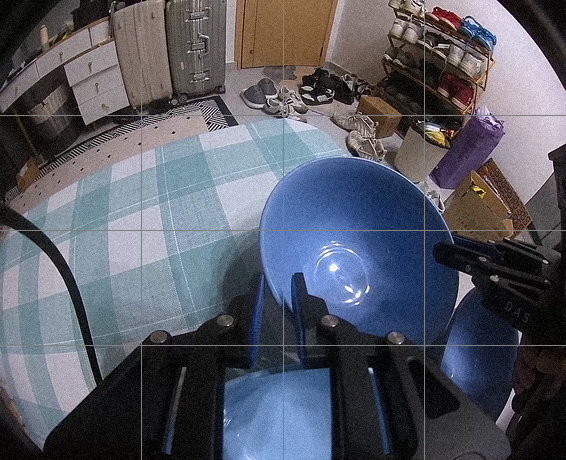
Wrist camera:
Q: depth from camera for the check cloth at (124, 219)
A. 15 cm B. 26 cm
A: B. 26 cm
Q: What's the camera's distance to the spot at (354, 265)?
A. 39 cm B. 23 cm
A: B. 23 cm
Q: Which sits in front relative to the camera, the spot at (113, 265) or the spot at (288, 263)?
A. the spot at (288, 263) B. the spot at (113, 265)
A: A. the spot at (288, 263)
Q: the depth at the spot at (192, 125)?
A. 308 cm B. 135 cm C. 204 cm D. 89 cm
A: B. 135 cm
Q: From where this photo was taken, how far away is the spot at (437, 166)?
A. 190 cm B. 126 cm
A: B. 126 cm
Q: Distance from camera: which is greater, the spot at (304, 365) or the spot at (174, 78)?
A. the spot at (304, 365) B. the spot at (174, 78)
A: B. the spot at (174, 78)
